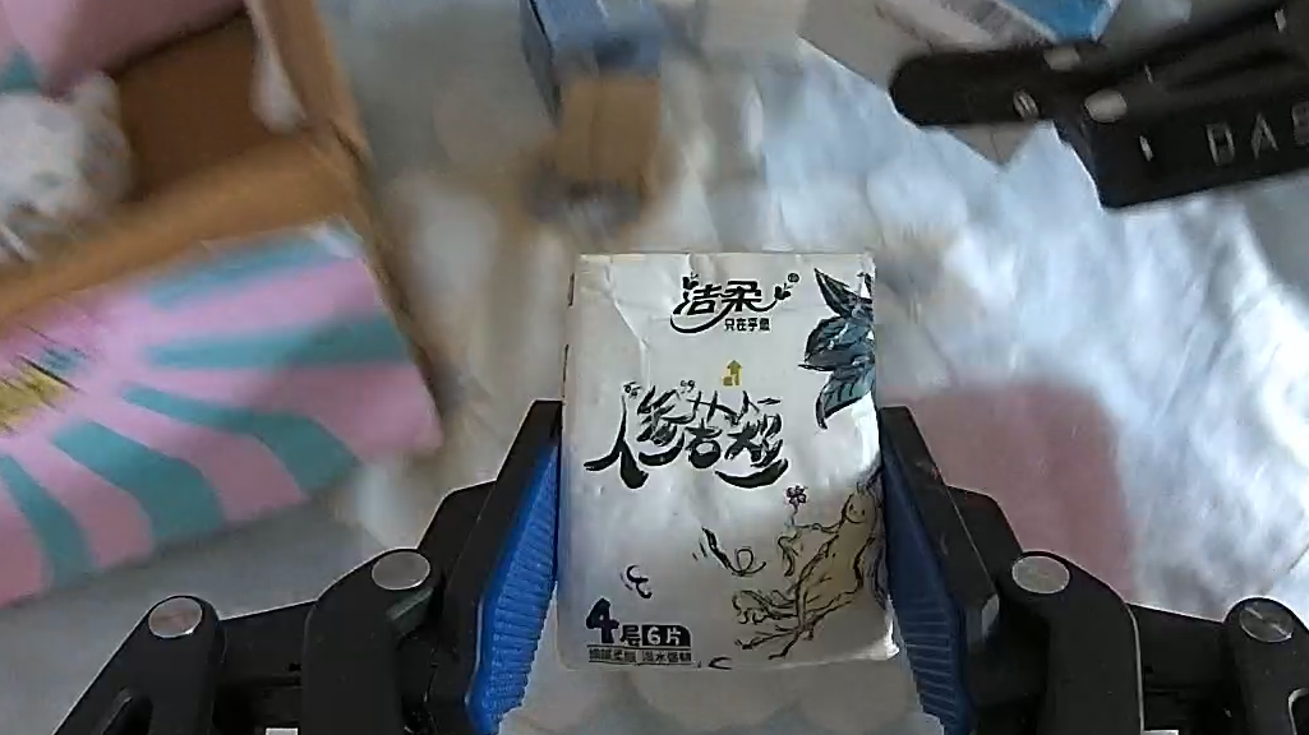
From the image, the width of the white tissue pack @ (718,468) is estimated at 4 centimetres.
